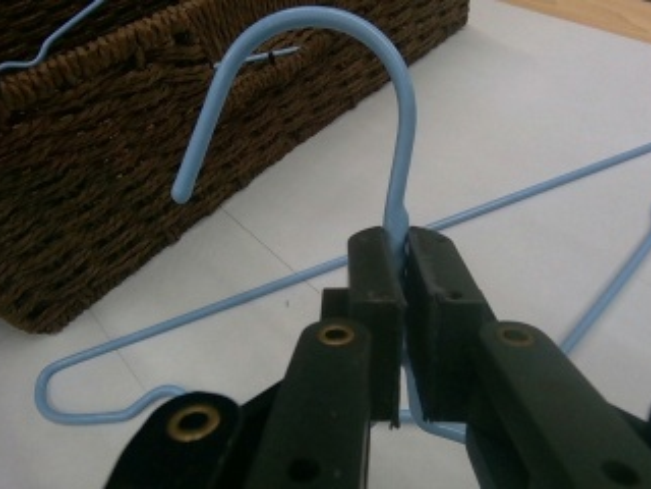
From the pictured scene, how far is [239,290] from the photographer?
239 mm

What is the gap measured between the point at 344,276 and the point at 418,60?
197mm

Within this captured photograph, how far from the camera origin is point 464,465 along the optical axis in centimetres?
17.0

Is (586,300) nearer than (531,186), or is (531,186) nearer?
(586,300)

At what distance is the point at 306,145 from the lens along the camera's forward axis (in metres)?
0.297

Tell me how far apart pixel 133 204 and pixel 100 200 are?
1.7cm

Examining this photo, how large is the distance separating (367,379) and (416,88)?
0.953 ft

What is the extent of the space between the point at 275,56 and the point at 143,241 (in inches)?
4.94

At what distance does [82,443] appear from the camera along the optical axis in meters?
0.204

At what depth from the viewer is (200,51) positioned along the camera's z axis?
8.22 inches

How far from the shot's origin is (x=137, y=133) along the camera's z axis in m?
0.215

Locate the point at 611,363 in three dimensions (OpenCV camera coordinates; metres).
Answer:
(0.123, 0.051, 0.182)

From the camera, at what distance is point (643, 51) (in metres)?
0.298

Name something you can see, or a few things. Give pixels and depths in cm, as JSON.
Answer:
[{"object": "brown wicker basket", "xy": [129, 151], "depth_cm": 21.9}]

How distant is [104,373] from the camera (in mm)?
223

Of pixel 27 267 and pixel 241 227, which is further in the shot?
pixel 241 227

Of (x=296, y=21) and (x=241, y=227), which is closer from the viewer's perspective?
(x=296, y=21)

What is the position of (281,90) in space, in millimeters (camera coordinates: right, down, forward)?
(-26, -91, 265)
